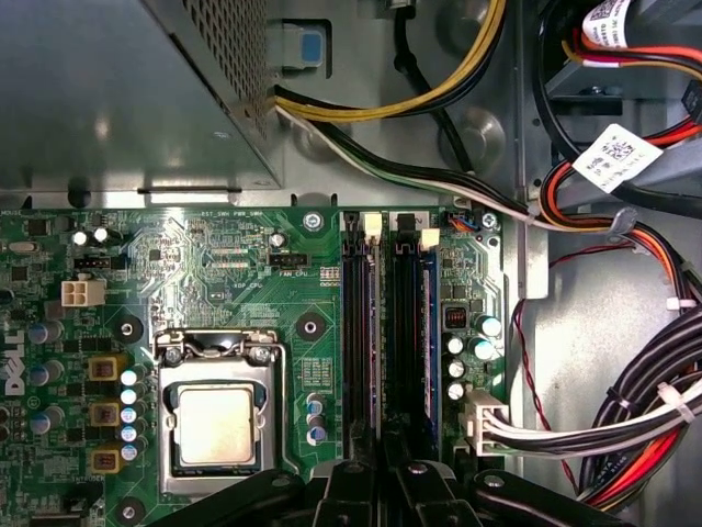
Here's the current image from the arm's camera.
Compared to the surface at (378, 411), how much farther from the lens is the surface at (534, 343), in cm?
3.3cm.

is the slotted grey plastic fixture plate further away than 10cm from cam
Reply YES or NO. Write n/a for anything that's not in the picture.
n/a

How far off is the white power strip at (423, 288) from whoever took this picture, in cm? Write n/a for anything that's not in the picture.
n/a

Where in the image can you see a grey power supply box? Write n/a for anything that's not in the picture.
(133, 99)

